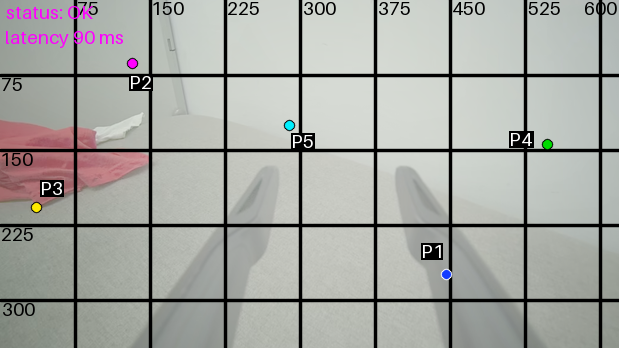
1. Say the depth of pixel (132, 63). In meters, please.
About 0.851 metres.
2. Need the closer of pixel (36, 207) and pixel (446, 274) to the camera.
Pixel (446, 274).
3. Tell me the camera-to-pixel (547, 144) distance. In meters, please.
About 0.447 metres.
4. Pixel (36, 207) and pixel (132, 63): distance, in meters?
About 0.633 metres.
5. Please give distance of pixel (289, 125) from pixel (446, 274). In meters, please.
About 0.724 metres.
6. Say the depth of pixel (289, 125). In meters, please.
About 0.770 metres.
